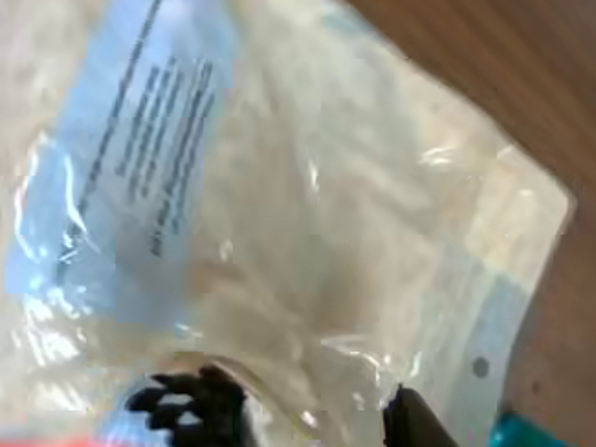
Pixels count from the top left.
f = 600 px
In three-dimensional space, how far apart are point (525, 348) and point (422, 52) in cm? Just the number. 15
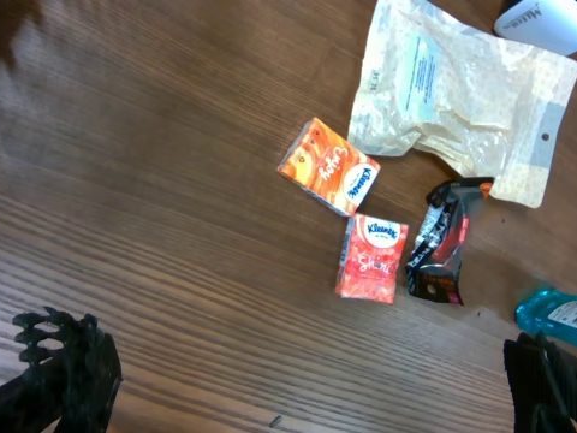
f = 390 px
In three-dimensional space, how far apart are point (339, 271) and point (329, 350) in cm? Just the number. 8
